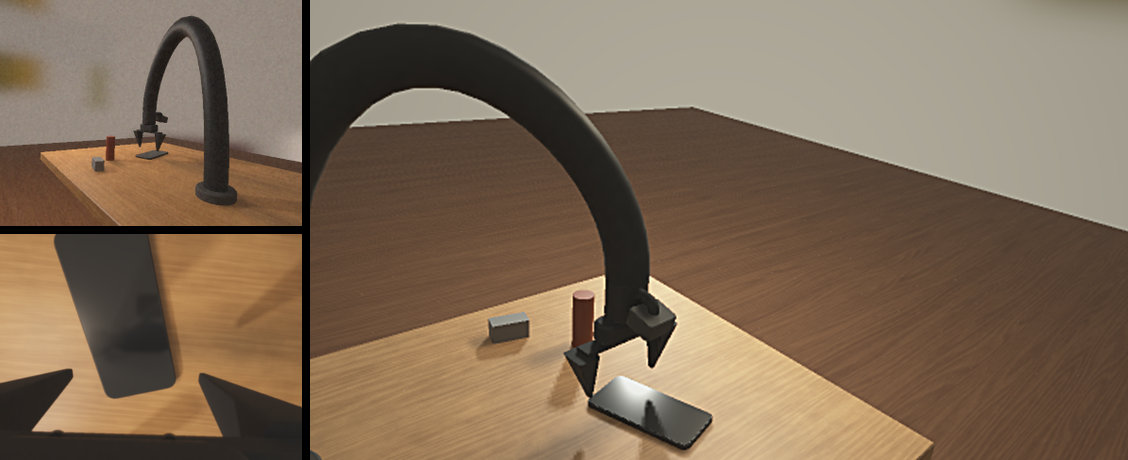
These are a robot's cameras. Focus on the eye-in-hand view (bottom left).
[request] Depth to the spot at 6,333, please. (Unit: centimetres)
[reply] about 14.3 cm
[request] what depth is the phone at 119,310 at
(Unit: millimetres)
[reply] about 130 mm
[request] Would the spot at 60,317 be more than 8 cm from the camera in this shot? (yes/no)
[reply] yes
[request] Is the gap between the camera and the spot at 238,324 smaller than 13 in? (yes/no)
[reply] yes
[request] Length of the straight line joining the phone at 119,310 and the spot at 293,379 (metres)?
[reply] about 0.195 m
